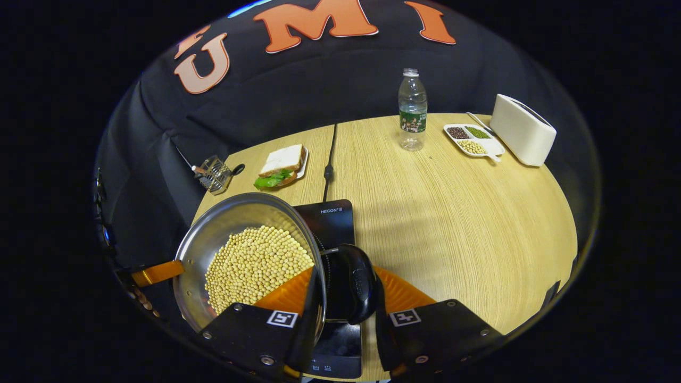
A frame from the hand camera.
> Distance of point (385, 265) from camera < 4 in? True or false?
False
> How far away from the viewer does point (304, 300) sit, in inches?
Approximately 3.4 in.
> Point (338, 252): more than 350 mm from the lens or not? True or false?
False
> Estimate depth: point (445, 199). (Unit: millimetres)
Roughly 265 mm.
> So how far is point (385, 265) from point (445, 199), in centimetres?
It comes to 16.9 cm.
